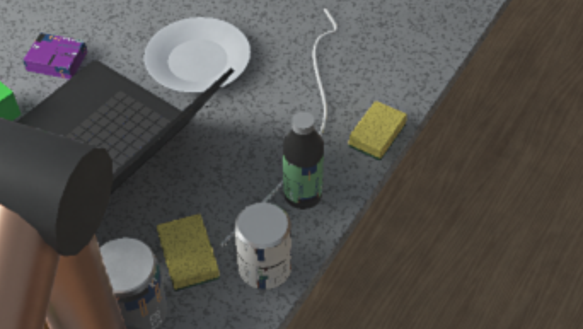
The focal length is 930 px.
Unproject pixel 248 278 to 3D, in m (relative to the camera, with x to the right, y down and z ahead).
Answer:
(-0.060, 0.156, 1.275)

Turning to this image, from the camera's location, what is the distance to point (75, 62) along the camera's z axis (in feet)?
5.05

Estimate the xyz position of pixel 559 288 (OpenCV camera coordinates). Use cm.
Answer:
(56.7, 26.3, 199.3)

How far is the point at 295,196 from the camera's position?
135.0 cm

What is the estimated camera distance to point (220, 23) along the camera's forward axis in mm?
1596

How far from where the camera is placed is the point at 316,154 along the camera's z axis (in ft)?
4.21

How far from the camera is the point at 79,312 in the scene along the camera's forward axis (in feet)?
3.06

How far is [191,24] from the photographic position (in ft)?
5.25

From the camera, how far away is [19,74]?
154.9cm

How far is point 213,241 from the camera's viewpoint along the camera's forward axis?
4.387ft

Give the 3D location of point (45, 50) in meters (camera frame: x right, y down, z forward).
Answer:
(-0.416, -0.193, 1.544)

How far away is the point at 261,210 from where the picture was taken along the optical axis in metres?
1.24
